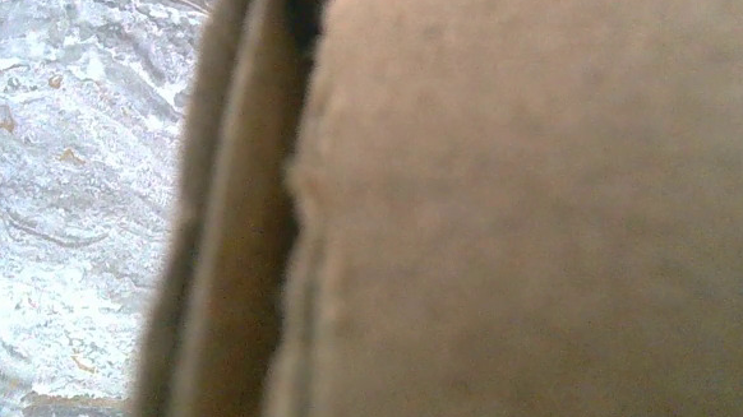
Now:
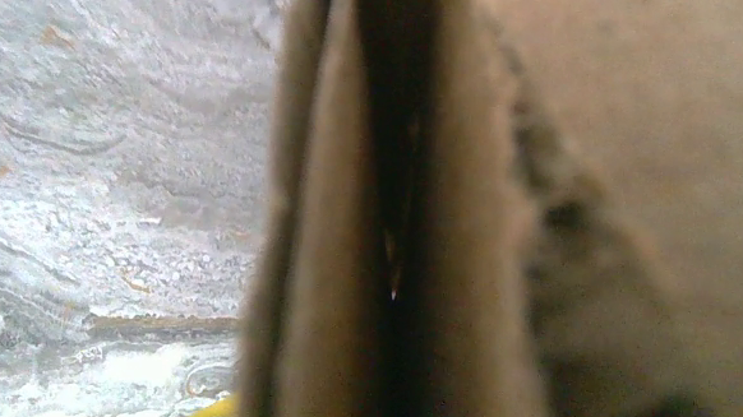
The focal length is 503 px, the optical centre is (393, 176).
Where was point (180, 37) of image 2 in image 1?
[169, 166]
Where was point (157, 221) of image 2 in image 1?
[117, 307]
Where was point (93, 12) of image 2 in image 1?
[107, 142]
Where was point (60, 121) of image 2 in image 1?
[56, 219]
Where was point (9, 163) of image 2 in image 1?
[1, 249]
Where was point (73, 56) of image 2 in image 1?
[82, 171]
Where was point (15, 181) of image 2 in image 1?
[1, 264]
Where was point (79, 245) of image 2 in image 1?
[41, 324]
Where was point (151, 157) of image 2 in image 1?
[125, 253]
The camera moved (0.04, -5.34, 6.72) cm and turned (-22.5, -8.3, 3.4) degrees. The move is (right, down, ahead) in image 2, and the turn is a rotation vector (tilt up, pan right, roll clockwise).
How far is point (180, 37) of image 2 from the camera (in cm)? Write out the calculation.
Same point in image 1: (169, 166)
Lens distortion: small
Without the rotation = (169, 166) rotated by (22.5, 8.3, -3.4) degrees = (232, -26)
Disparity in y = -26 − 37 = -63 px
Pixels from centre = -26 − 176 = -202 px
Depth = (focal length × move down − pixels from centre × move ahead) ÷ disparity = (503 × (-5.34) − (-202) × 6.72) ÷ (-63) = (-2686.02 − (-1357.44)) ÷ (-63) = -1328.58 ÷ (-63) = 21.1 cm
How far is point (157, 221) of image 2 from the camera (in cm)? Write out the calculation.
Same point in image 1: (117, 307)
Lens distortion: small
Without the rotation = (117, 307) rotated by (22.5, 8.3, -3.4) degrees = (214, 117)
Disparity in y = 117 − 221 = -104 px
Pixels from centre = 117 − 176 = -59 px
Depth = (focal length × move down − pixels from centre × move ahead) ÷ disparity = (503 × (-5.34) − (-59) × 6.72) ÷ (-104) = (-2686.02 − (-396.48)) ÷ (-104) = -2289.54 ÷ (-104) = 22.0 cm
